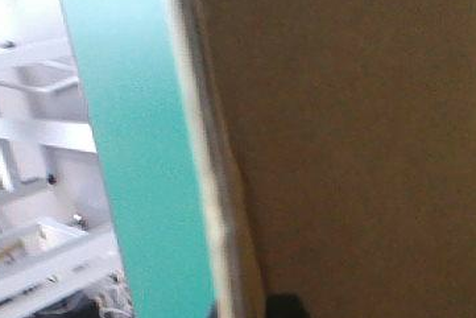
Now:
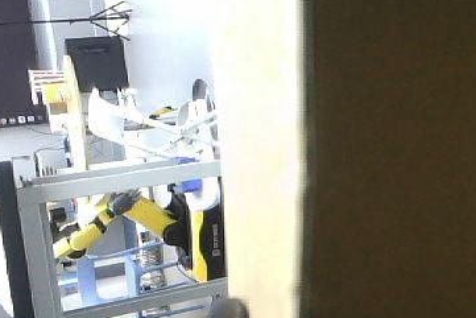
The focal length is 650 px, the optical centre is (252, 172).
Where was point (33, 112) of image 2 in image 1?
out of view
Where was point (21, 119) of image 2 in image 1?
out of view
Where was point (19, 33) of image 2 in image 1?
out of view
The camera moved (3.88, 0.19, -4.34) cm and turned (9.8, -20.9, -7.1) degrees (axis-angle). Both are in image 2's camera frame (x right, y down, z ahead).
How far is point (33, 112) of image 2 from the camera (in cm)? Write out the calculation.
In image 1: out of view, so can't triangulate
Estimated depth ≈ 414.8 cm
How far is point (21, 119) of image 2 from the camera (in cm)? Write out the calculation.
In image 1: out of view, so can't triangulate
Estimated depth ≈ 413.9 cm
